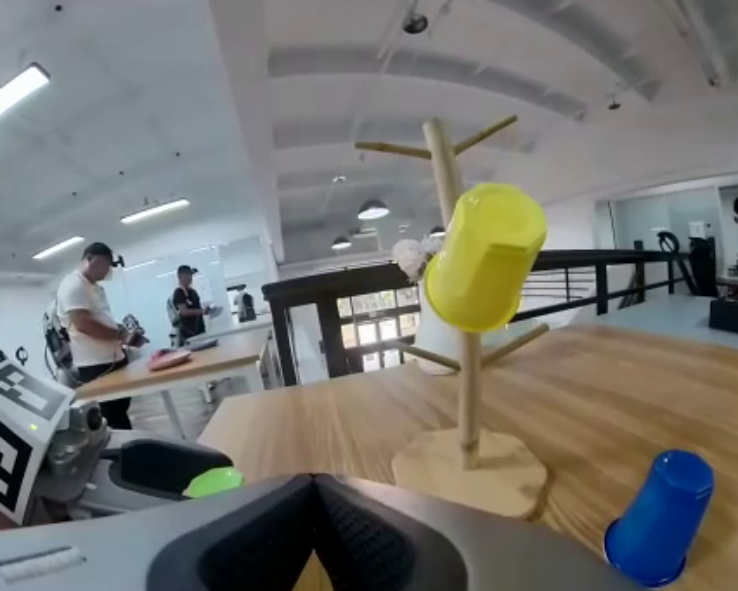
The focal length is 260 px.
distance from camera to the spot at pixel (487, 155)?
a: 10781 mm
b: 20252 mm
c: 5739 mm
c
Tell me the distance from the camera to the spot at pixel (127, 375).
a: 393 mm
b: 923 mm
c: 1415 mm
d: 603 mm
b
How far would I have to move to get from the spot at pixel (482, 179) to the spot at pixel (453, 233) in a straight line?
a: 7815 mm
b: 4032 mm
c: 15144 mm
a
Give me the depth of the spot at pixel (482, 179).
a: 6723 mm
b: 1191 mm
c: 2121 mm
d: 3776 mm
a
Tell me if the spot at pixel (222, 427) is farther away than the spot at pixel (479, 387).
a: Yes
b: No
a
What's the depth of the spot at pixel (226, 148) in this frame?
a: 3677 mm
b: 763 mm
c: 1675 mm
d: 348 mm
a
